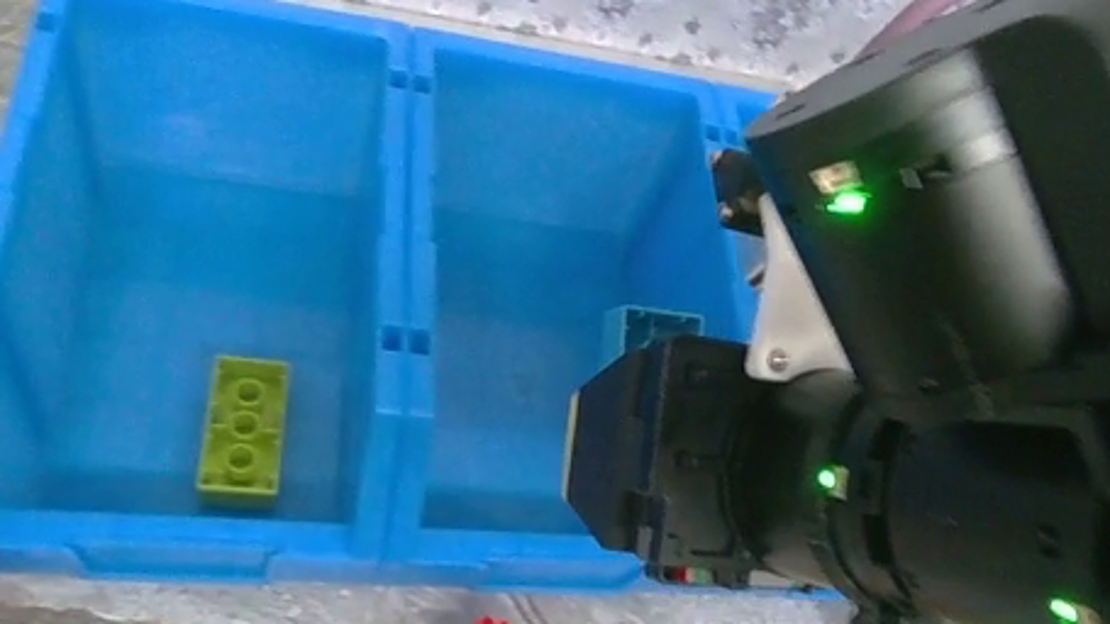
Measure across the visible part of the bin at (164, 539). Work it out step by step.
Physical span ≈ 24.8 cm
Opposite edges: (299, 579), (397, 25)
Span in pixels = √((397 − 299)² + (579 − 25)²) = 563 px
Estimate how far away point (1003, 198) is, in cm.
14.7
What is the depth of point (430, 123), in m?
0.414
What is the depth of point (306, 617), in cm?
40.6
